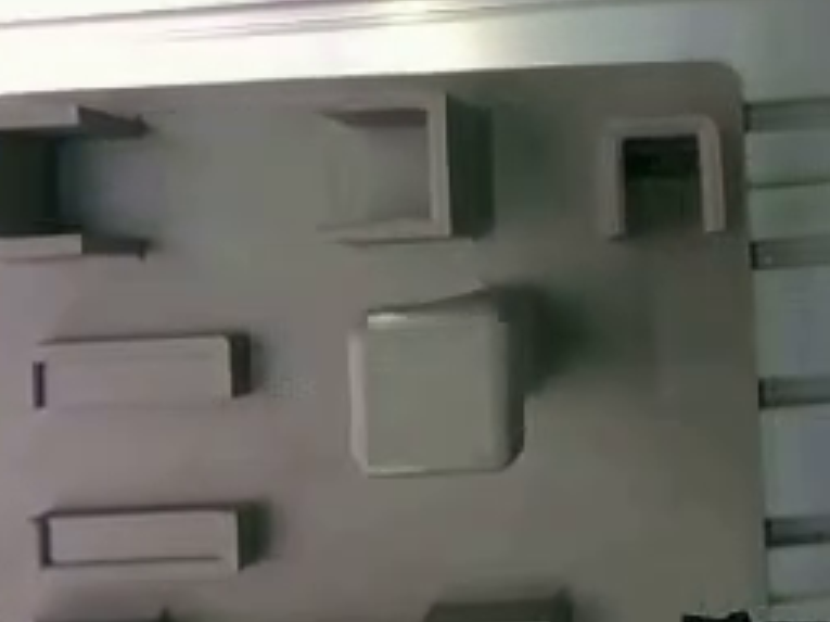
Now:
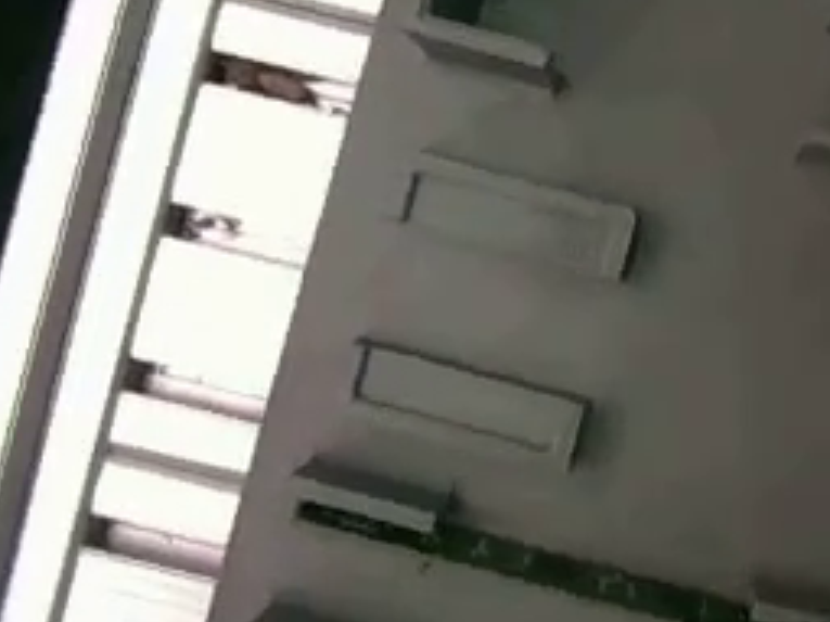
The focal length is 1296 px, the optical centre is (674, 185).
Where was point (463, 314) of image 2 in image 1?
[123, 464]
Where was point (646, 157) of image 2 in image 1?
[234, 284]
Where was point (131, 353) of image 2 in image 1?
out of view
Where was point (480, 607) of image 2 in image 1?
out of view
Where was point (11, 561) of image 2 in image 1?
out of view
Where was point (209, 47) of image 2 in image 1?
out of view
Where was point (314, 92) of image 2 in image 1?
out of view
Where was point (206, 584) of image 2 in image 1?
out of view
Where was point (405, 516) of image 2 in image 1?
out of view
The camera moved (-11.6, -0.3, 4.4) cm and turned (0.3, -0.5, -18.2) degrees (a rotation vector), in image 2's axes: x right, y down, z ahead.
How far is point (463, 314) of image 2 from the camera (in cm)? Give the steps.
In image 1: (123, 464)
Lens distortion: small
With the camera's turn undone = (123, 464) rotated by (-0.3, 0.5, 18.2) degrees = (75, 286)
Parallax in x = 75 - 463 = -388 px
Pixels from centre = 75 - 674 = -599 px
Depth = (focal length × move right - pixels from centre × move ahead) / parallax = (1296 × (-11.6) - (-599) × 4.4) / (-388) = (-15033.6 - (-2635.6)) / (-388) = -12398 / (-388) = 32.0 cm
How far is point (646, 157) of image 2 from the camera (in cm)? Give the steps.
In image 1: (234, 284)
Lens distortion: small
With the camera's turn undone = (234, 284) rotated by (-0.3, 0.5, 18.2) degrees = (236, 150)
Parallax in x = 236 - 646 = -410 px
Pixels from centre = 236 - 674 = -438 px
Depth = (focal length × move right - pixels from centre × move ahead) / parallax = (1296 × (-11.6) - (-438) × 4.4) / (-410) = (-15033.6 - (-1927.2)) / (-410) = -13106.4 / (-410) = 32.0 cm
